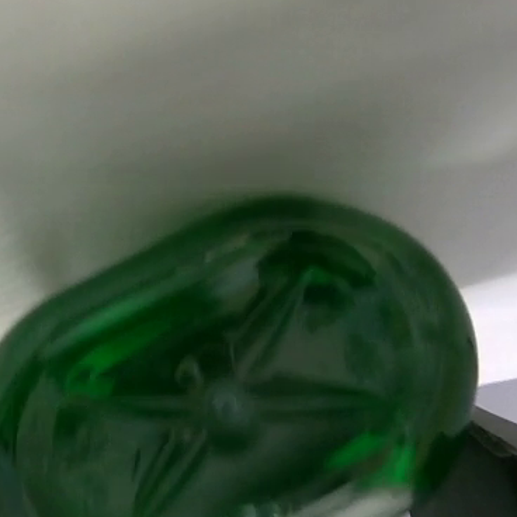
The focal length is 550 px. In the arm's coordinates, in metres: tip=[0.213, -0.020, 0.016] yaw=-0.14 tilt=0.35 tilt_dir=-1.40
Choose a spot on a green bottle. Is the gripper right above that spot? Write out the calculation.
Green bottle: at (225, 410)
Spot straight below the gripper: (217, 319)
Gap right in the picture ~ -0.001 m
Gap up in the picture ~ 0.054 m (measured in the arm's xy plane; from this camera angle, the point appears below the landing spot)
Picture right, in the arm's axes = (cos(yaw), sin(yaw)) = (cos(-0.14), sin(-0.14)) = (0.990, -0.140)
Picture up, in the arm's axes = (-sin(yaw), cos(yaw)) = (0.140, 0.990)
Move = gap right * picture right + gap up * picture up = -0.001 * (0.990, -0.140) + 0.054 * (0.140, 0.990) = (0.007, 0.054) m
Target = tip + move = (0.213, -0.020) + (0.007, 0.054) = (0.220, 0.034) m
Length of the move = sqrt(0.007**2 + 0.054**2) = 0.054 m
Lined up (within 0.02 m)? 0.054 >= 0.02, so no
